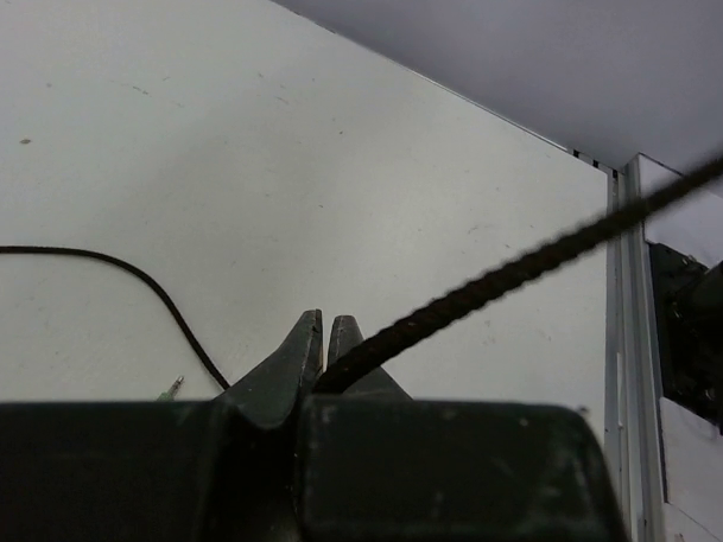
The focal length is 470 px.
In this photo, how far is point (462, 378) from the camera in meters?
0.34

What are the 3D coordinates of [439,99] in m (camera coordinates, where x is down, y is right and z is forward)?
(-0.213, 0.097, 0.580)

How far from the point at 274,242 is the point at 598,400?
278 mm

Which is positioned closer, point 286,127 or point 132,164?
point 132,164

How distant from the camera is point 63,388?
246 mm

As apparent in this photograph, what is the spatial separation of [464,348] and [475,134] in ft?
0.99

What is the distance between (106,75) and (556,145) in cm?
54.9

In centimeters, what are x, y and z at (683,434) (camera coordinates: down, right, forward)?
(12.8, 25.1, 36.7)

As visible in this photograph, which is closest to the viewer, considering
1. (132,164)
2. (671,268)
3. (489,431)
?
(489,431)

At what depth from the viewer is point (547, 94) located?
0.62 meters

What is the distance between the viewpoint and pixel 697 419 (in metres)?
0.38

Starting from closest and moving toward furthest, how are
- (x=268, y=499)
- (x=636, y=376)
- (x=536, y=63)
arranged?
(x=268, y=499) → (x=636, y=376) → (x=536, y=63)

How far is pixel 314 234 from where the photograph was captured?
14.73 inches

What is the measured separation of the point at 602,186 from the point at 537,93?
15.6cm

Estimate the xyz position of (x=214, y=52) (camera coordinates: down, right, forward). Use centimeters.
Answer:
(-23.1, -15.6, 48.7)

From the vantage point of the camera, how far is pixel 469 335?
0.36 m

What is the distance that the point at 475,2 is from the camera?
0.58 m

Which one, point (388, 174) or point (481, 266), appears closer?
point (481, 266)

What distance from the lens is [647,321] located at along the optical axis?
43.6 cm

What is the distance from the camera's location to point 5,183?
311mm

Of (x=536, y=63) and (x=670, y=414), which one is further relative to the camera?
(x=536, y=63)

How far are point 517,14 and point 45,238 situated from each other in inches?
22.37

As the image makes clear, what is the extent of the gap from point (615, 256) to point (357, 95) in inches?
12.93
